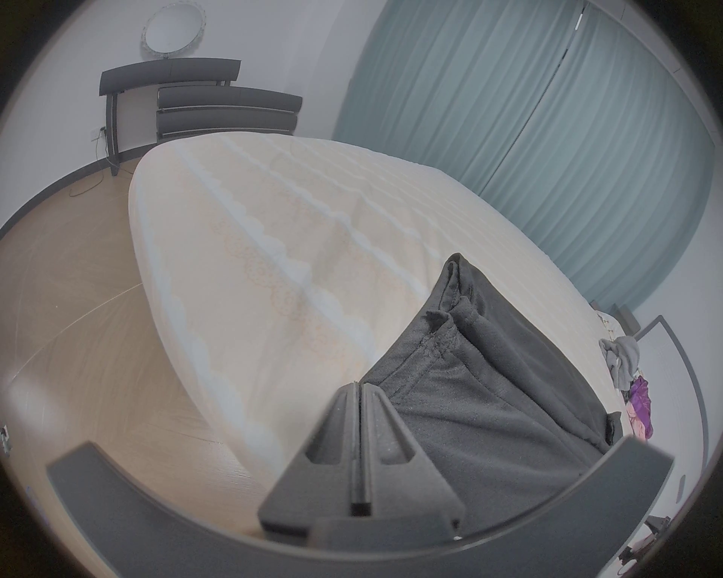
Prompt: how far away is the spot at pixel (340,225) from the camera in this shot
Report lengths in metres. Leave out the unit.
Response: 0.178

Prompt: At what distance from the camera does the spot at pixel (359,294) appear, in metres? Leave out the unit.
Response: 0.134

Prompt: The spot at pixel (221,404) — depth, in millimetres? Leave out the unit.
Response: 72

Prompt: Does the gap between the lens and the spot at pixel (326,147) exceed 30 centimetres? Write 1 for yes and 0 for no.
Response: 1

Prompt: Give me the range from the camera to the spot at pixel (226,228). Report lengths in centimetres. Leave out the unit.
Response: 12.6

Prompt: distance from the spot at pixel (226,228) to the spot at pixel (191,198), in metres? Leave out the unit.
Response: 0.065

